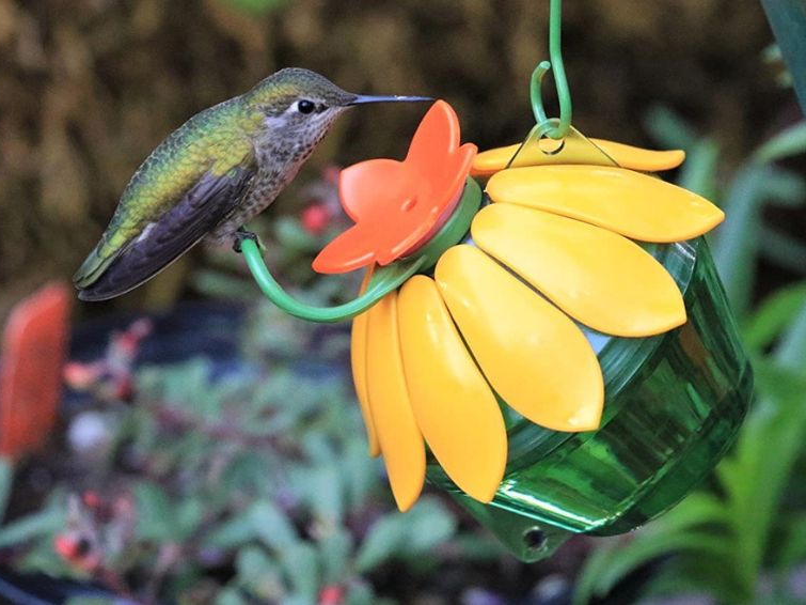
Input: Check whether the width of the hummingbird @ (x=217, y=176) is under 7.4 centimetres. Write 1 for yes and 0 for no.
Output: 1
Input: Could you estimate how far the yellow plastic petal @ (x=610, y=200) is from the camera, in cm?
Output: 49.8
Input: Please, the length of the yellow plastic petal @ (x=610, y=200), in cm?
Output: 6.3
